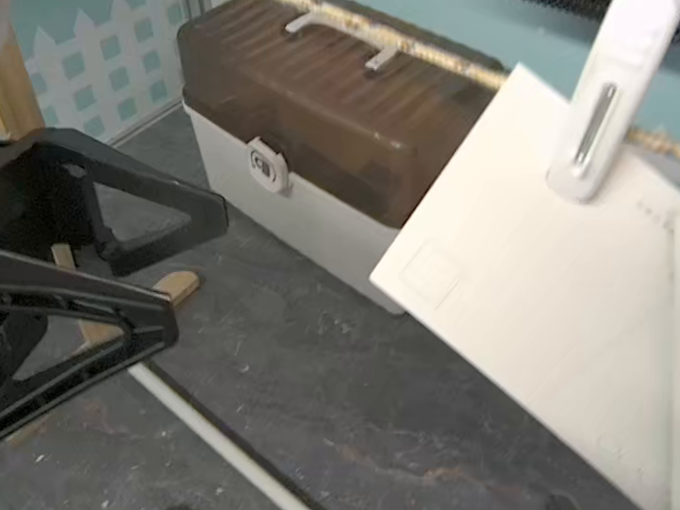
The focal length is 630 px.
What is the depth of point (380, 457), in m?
0.56
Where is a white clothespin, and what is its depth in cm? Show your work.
Location: (651, 1)
Edge pixels: (609, 6), (673, 35)
Apparent span = √((673 - 609)² + (35 - 6)²) = 70 px
Actual span ≈ 1.5 cm
Depth = focal length · actual span / apparent span = 630 · 1.5 / 70 = 13.5 cm
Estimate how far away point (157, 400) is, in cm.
59.9
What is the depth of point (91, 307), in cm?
19.8
